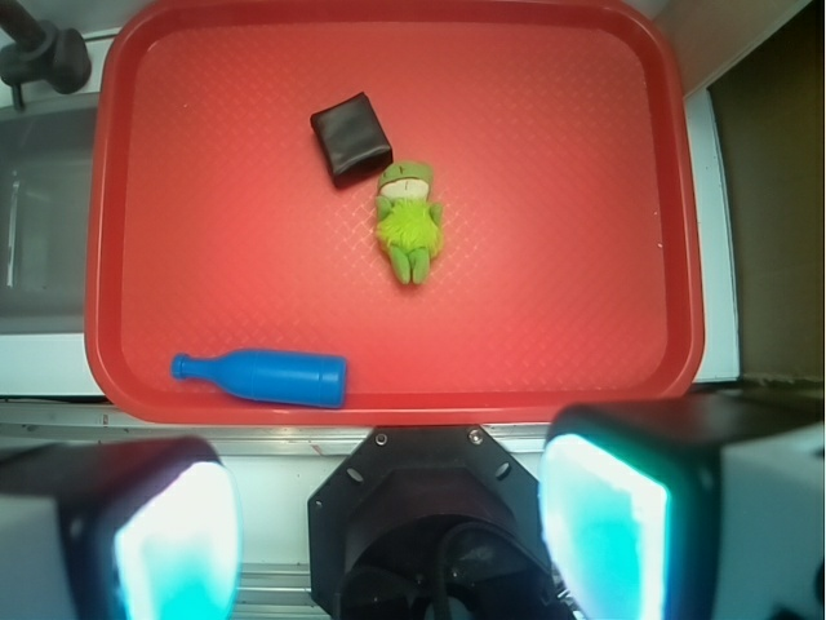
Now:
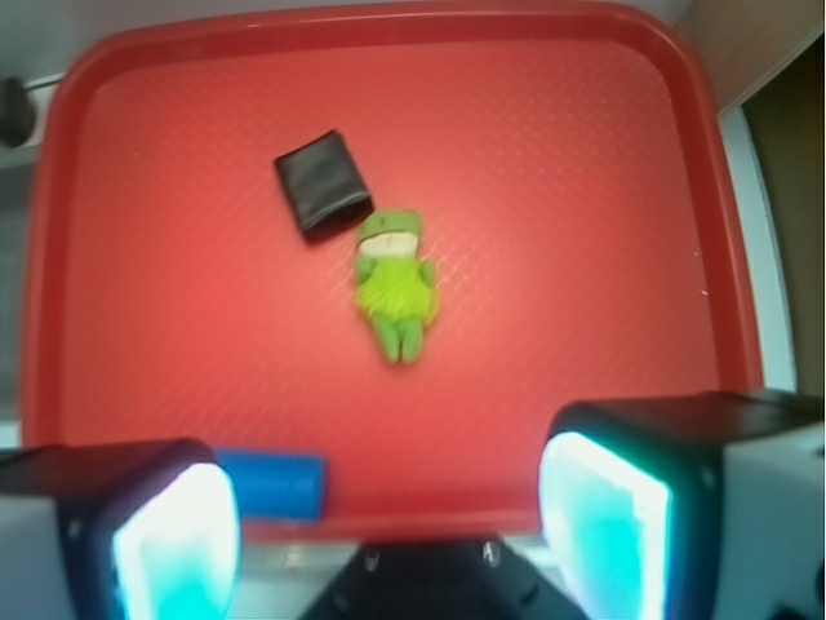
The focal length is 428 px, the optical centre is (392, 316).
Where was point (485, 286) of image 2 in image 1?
[481, 230]
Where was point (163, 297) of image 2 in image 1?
[211, 228]
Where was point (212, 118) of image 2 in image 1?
[254, 76]
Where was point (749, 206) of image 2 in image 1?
[705, 176]
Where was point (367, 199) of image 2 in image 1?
[388, 152]
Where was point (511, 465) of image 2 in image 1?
[495, 375]
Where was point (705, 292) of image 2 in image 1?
[660, 245]
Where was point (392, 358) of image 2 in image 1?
[404, 280]
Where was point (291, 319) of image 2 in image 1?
[319, 250]
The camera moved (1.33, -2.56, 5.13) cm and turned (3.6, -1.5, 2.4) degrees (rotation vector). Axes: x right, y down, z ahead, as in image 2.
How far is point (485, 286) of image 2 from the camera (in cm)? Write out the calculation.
In image 1: (481, 230)
Lens distortion: small
With the camera's turn undone = (481, 230) rotated by (-3.6, 1.5, -2.4) degrees = (489, 253)
Shift in y = 253 - 286 = -33 px
Pixels from centre = 253 - 316 = -63 px
Depth = (focal length · move down - pixels from centre · move ahead) / shift = (428 · (-2.56) - (-63) · 5.13) / (-33) = (-1095.68 - (-323.19)) / (-33) = -772.49 / (-33) = 23.4 cm
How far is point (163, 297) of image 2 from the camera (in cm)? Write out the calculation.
In image 1: (211, 228)
Lens distortion: small
With the camera's turn undone = (211, 228) rotated by (-3.6, 1.5, -2.4) degrees = (223, 264)
Shift in x = 223 - 163 = 60 px
Pixels from centre = 223 - 392 = -169 px
Depth = (focal length · move right - pixels from centre · move ahead) / shift = (428 · 1.33 - (-169) · 5.13) / 60 = (569.24 - (-866.97)) / 60 = 1436.21 / 60 = 23.9 cm
